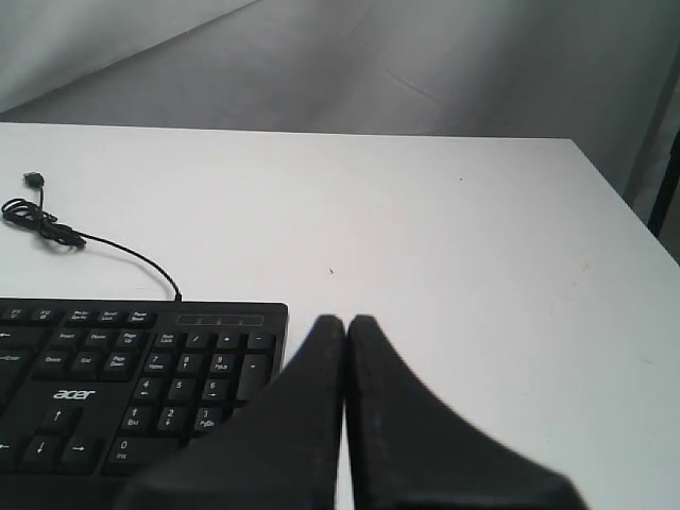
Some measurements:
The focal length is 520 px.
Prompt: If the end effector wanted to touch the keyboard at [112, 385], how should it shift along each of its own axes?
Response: 13.8 centimeters to the left, 12.5 centimeters down, 16.9 centimeters forward

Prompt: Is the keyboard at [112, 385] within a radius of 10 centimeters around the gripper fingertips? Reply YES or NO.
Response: NO

